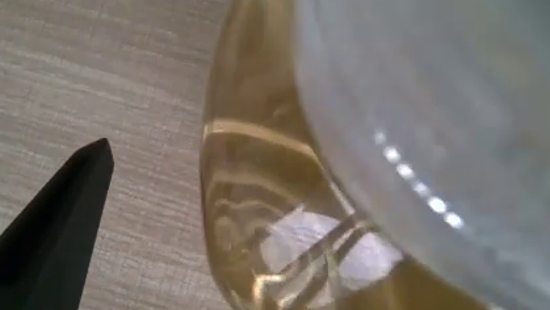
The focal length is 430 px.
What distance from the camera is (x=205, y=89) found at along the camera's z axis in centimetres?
20.1

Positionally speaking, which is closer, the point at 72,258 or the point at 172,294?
the point at 72,258

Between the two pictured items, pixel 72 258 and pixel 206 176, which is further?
pixel 206 176

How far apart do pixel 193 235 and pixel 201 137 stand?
0.147 ft

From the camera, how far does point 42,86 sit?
19.9 centimetres

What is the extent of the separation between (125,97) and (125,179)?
0.040 meters

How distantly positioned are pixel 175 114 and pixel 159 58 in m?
0.030

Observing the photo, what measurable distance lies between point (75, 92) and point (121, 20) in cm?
4.3

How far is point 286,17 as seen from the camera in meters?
0.200

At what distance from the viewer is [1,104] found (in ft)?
0.644

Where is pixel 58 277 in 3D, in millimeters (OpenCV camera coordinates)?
(-44, 25, 83)

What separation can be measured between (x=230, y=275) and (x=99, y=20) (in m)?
0.140

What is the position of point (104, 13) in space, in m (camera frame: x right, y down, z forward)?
(-0.086, -0.071, 0.211)

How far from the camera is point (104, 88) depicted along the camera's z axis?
200 millimetres

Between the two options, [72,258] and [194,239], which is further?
[194,239]

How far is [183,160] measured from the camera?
0.193 metres

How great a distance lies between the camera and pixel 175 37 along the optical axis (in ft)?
0.686

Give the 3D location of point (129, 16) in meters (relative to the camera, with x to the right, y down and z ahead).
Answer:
(-0.073, -0.069, 0.211)

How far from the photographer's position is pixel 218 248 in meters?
0.180

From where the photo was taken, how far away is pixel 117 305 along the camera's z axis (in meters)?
0.176

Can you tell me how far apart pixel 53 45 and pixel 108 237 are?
0.328ft
